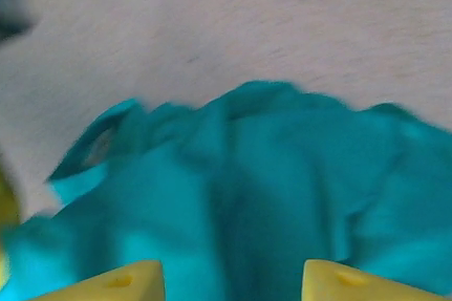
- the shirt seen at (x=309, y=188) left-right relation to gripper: right
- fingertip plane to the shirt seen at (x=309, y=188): 15.0 cm
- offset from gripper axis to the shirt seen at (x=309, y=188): right: 5.1 cm, down: 7.8 cm
